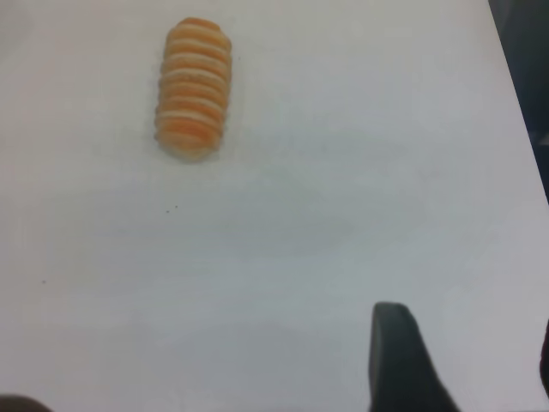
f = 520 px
### Where in the image can you see the bread?
column 193, row 87

